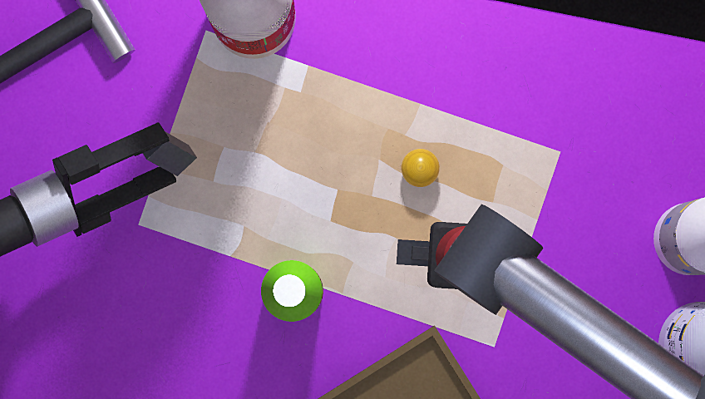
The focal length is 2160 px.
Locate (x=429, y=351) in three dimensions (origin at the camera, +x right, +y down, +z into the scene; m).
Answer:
(0.080, 0.158, 2.248)

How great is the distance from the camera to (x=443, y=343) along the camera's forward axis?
223.7 cm

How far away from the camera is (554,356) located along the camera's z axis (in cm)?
225.1

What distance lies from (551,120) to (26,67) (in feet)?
1.80

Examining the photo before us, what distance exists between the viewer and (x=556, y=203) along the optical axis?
2.26 metres

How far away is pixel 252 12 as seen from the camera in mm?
2006

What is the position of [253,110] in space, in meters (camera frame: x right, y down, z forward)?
(-0.103, -0.093, 2.261)

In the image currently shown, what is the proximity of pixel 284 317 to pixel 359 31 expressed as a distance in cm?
34.0

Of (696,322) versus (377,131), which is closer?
(696,322)

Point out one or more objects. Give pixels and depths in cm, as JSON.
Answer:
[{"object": "bottle", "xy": [292, 291], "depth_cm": 202.2}]

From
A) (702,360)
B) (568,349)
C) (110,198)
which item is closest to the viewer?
(568,349)

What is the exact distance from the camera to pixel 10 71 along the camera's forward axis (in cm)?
223.9

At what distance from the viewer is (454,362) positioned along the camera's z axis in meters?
2.24

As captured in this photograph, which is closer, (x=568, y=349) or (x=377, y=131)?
(x=568, y=349)

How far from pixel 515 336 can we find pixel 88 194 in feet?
1.54

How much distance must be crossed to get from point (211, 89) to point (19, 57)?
201 millimetres

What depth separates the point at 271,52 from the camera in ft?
7.37

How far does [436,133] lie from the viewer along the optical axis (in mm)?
2261
